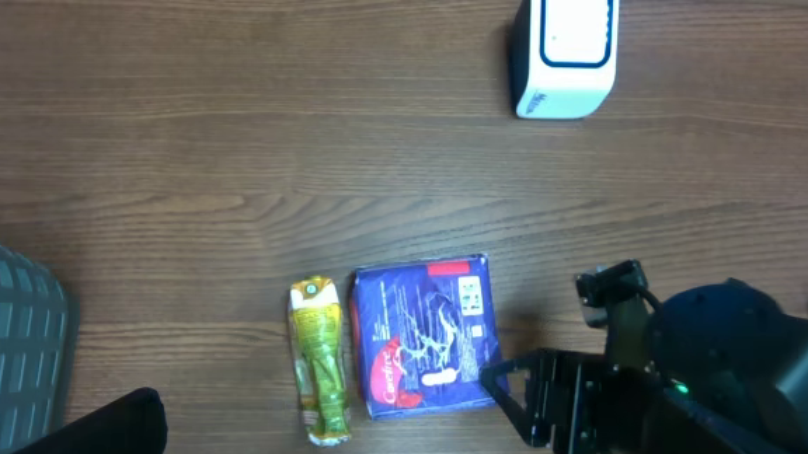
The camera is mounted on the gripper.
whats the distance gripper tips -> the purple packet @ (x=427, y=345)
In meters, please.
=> 0.29 m.
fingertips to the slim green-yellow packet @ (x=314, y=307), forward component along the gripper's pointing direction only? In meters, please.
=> 0.25 m.
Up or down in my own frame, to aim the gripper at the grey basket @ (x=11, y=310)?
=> Down.
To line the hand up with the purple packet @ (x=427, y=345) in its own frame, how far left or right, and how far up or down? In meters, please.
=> 0.03 m right / 0.16 m down.
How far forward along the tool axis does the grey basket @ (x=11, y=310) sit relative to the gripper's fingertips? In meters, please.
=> 0.19 m.
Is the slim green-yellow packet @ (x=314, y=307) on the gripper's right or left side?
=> Left.
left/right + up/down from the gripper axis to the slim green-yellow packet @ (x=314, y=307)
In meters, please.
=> 0.07 m left / 0.13 m down.
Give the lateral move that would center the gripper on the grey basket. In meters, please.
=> 0.27 m left.
